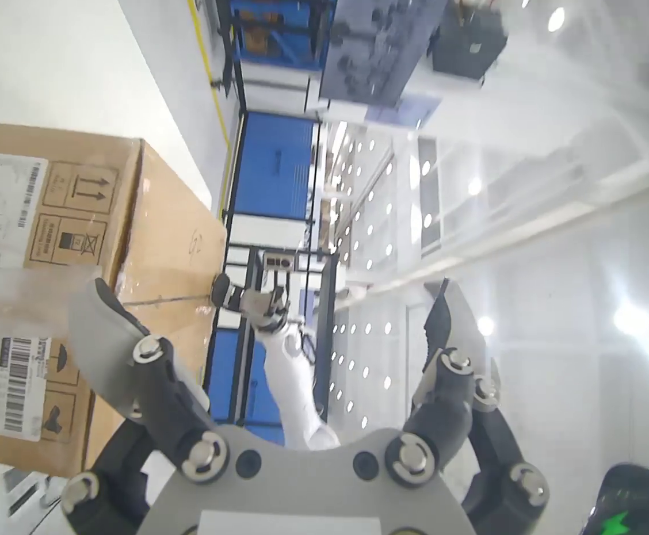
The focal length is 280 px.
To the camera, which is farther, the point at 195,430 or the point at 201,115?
the point at 201,115

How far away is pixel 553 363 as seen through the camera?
12.885 feet

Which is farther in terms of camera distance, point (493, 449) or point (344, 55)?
point (344, 55)

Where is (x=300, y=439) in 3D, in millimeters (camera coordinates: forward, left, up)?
(563, 51, -361)

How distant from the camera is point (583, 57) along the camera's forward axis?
3.385 meters

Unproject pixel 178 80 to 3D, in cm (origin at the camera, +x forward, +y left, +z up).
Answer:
(184.0, 103.2, 132.7)

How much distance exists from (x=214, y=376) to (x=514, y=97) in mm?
4969

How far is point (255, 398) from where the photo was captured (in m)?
2.900

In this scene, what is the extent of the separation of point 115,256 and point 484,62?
429.1 cm

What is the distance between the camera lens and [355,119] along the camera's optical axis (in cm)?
372.2

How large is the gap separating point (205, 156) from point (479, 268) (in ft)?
15.800

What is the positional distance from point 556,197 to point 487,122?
1.764 meters

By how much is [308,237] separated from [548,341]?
385.5cm

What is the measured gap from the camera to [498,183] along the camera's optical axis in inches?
185.15

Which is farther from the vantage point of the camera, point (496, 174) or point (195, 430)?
point (496, 174)

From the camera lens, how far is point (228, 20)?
2.248m

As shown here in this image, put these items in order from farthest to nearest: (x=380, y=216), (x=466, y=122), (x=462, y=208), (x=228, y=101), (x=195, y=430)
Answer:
(x=380, y=216)
(x=462, y=208)
(x=466, y=122)
(x=228, y=101)
(x=195, y=430)

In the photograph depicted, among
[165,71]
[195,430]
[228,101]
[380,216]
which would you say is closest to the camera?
[195,430]

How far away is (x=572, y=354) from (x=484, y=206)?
8.479ft

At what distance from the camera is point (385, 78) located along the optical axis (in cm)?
262.5

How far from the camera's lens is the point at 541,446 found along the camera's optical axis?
11.634ft

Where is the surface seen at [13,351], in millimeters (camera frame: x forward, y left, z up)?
(154, 203, -55)

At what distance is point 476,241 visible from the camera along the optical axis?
4.776 m
